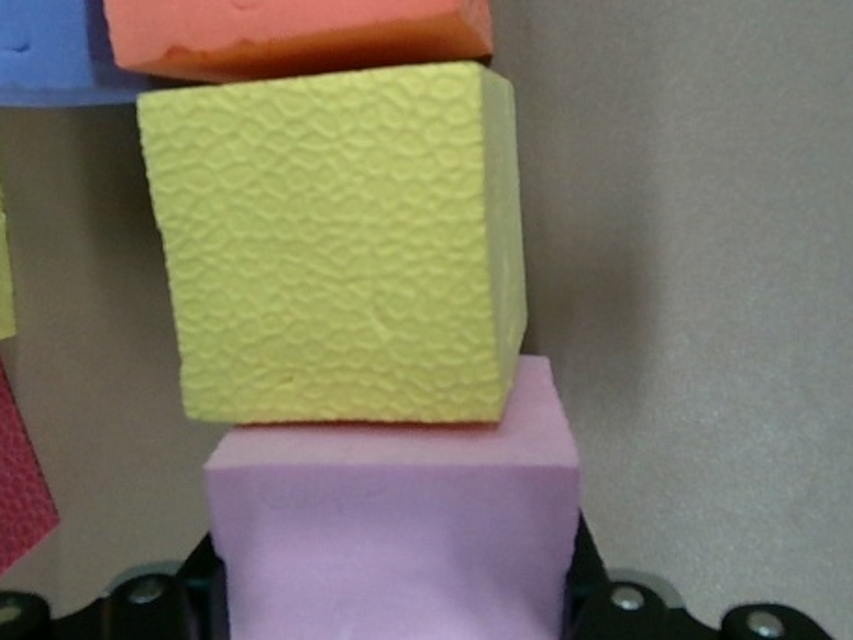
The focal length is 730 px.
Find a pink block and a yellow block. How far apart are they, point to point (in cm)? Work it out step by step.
Pink block: at (399, 556), depth ≈ 12.8 cm
Yellow block: at (341, 219), depth ≈ 12.0 cm
Difference across the image ≈ 6.0 cm
Depth difference = 12.8 - 12.0 = 0.8 cm
Straight-line distance = sqrt(difference across the image^2 + depth difference^2) = sqrt(6.0^2 + 0.8^2) = 6.1 cm
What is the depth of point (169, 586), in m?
0.117
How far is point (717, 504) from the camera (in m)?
0.183
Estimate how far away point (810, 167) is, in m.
0.164
